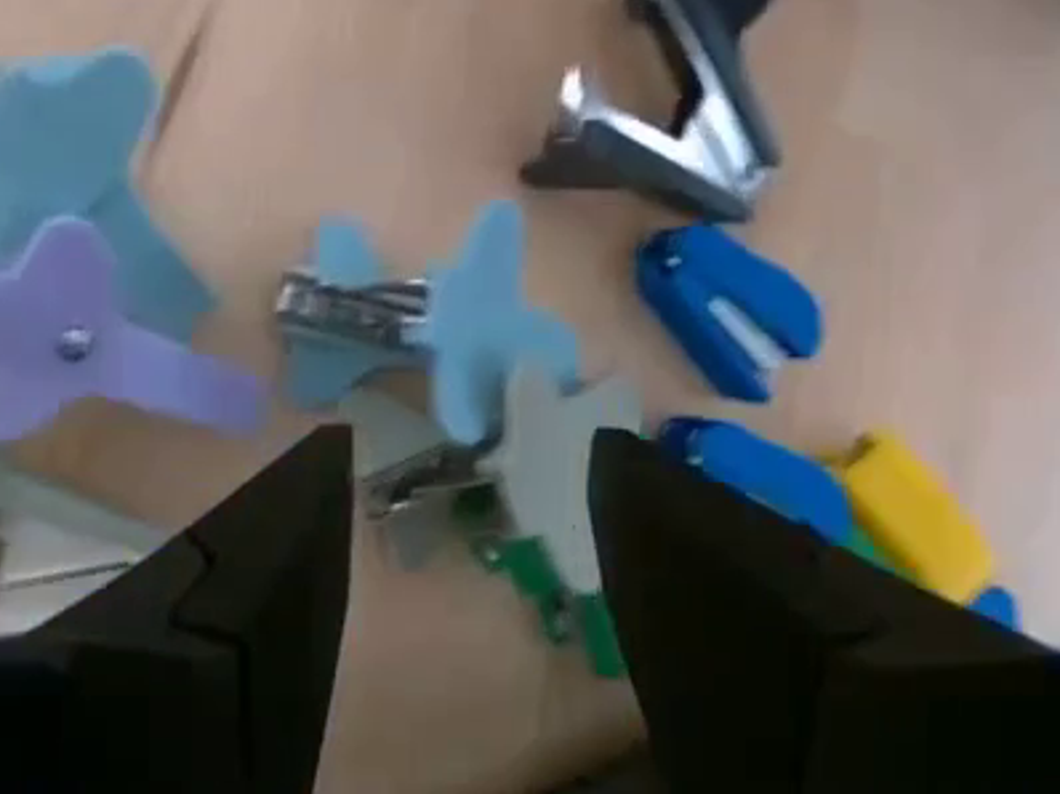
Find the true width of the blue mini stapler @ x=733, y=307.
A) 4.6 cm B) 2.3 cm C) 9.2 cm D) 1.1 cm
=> B)
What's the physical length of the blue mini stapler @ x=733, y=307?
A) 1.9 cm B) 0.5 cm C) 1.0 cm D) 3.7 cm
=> D)
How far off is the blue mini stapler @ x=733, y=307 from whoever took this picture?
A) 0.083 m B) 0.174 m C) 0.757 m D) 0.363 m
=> B)
